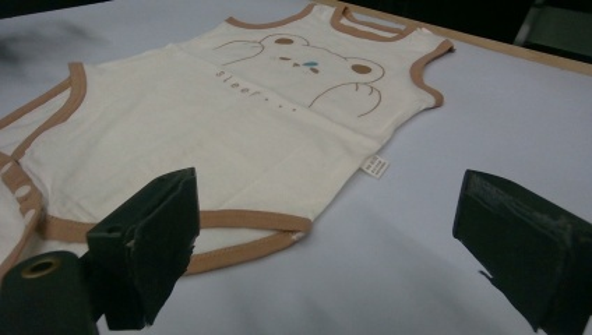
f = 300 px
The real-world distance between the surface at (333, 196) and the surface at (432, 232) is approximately 5.9 centimeters.
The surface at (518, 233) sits 6.9 centimeters from the camera.
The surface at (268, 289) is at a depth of 14.3 centimeters.
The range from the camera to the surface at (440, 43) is 34.9 centimeters.
